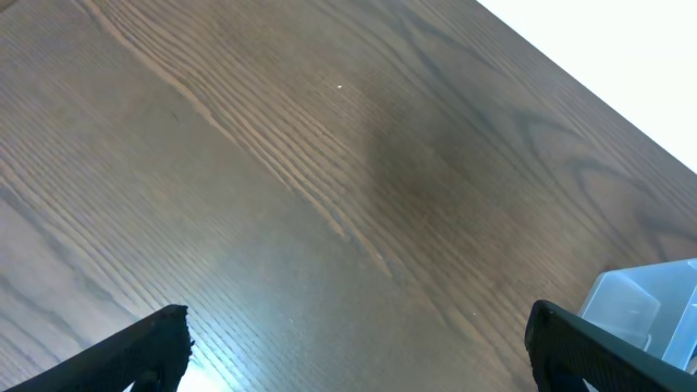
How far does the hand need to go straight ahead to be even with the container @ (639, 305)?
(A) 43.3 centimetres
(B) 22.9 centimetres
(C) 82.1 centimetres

B

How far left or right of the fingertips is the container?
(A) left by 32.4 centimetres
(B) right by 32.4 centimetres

B

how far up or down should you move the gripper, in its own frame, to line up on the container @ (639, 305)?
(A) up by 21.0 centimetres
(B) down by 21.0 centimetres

B

